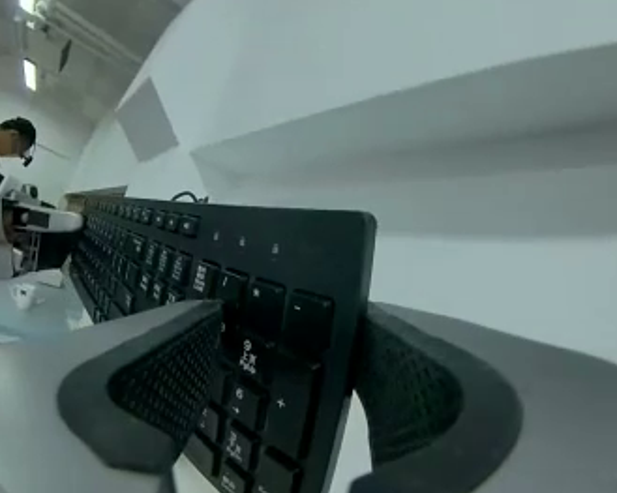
<question>If you measured from the camera, would the spot at pixel <396, 188> or the keyboard @ <255, 345> be closer?</question>
<answer>keyboard @ <255, 345></answer>
<question>Less than 200 millimetres from the camera: is that where the spot at pixel <471, 72> is?</question>
<answer>nope</answer>
<question>Taking depth into account, what's the distance between the spot at pixel <370, 21> and the spot at pixel <413, 194> in mm?</question>
<answer>305</answer>
